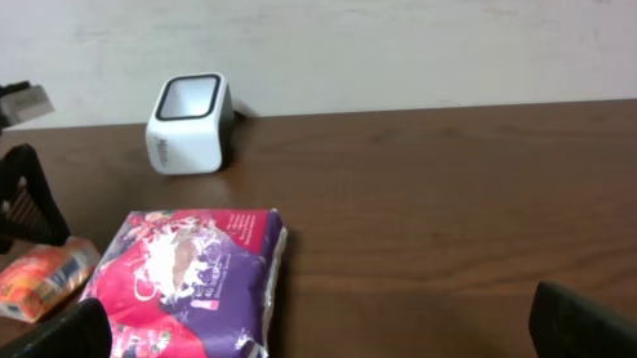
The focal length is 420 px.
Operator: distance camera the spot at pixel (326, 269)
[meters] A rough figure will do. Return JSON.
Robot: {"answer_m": 0.34}
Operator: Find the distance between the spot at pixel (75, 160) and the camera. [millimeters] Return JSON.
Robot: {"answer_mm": 560}
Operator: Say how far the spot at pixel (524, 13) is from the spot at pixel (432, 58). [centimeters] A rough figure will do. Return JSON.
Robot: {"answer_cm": 12}
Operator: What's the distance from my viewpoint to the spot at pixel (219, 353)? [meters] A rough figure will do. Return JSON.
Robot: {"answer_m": 0.23}
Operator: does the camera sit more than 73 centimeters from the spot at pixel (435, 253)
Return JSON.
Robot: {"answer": false}
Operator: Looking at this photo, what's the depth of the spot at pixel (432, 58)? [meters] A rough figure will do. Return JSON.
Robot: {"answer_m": 0.55}
